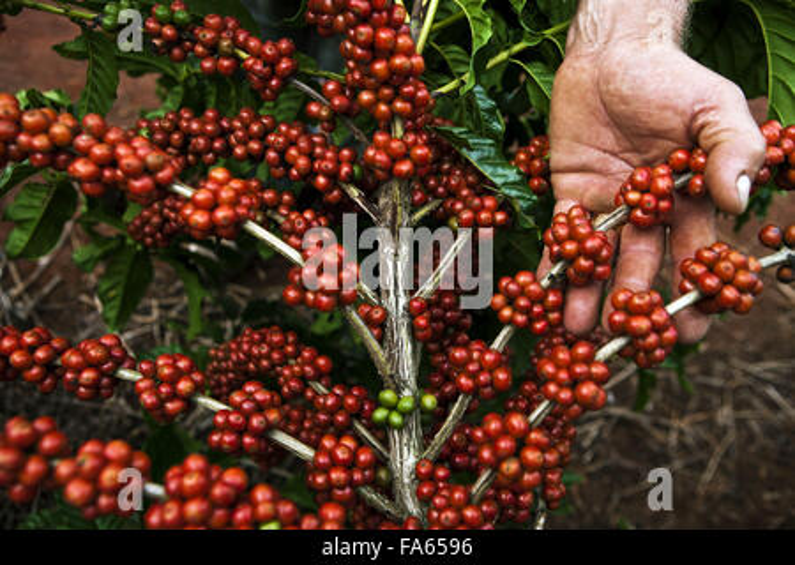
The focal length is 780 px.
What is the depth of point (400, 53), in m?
0.412
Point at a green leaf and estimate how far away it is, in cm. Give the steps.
Pixel: (493, 168)
Endpoints: (453, 126), (534, 226)
Apparent size = sqrt((534 - 453)^2 + (226 - 126)^2) = 129 px
True size: about 7.7 cm
Distance = focal length * true size / apparent size = 780 * 7.7 / 129 = 46.6 cm
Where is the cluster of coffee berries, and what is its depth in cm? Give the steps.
Pixel: (223, 48)
Endpoints: (147, 18), (294, 73)
Apparent size = sqrt((294 - 147)^2 + (73 - 18)^2) = 157 px
True size: about 9.2 cm
Distance = focal length * true size / apparent size = 780 * 9.2 / 157 = 45.7 cm
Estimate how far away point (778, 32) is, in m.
0.541
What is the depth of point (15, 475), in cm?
35.4
